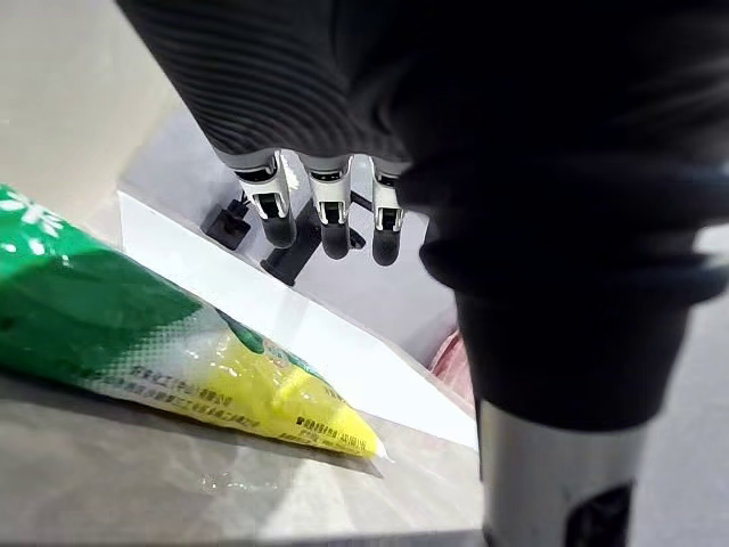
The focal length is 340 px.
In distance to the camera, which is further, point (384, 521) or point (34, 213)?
point (384, 521)

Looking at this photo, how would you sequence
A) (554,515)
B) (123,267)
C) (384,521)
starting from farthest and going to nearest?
(384,521)
(123,267)
(554,515)

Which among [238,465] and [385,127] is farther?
[238,465]

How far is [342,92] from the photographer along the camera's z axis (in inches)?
2.51

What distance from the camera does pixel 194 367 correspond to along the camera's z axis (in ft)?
0.266

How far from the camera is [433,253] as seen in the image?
6.1 centimetres

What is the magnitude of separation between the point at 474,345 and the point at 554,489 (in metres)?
0.025

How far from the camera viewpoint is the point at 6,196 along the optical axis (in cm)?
6.6

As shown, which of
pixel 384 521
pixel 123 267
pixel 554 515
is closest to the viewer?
pixel 554 515

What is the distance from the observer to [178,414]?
0.282 feet

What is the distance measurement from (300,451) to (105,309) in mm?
74

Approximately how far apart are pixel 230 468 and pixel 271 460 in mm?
17

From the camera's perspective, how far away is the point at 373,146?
0.081 meters

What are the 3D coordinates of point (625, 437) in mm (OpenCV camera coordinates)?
(39, 23, 53)

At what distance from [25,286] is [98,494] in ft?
0.129

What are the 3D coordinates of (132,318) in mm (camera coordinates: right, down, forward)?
(-52, 7, 75)

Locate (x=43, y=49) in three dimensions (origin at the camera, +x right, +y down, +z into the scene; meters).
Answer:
(-0.092, -0.066, 0.093)

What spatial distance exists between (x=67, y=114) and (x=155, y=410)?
0.345ft

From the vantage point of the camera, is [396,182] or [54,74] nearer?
[396,182]

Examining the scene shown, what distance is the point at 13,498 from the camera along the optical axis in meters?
0.045

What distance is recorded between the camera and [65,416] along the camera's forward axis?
6.5 cm

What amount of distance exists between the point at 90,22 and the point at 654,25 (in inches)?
5.35

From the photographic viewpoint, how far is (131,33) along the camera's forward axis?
109 mm
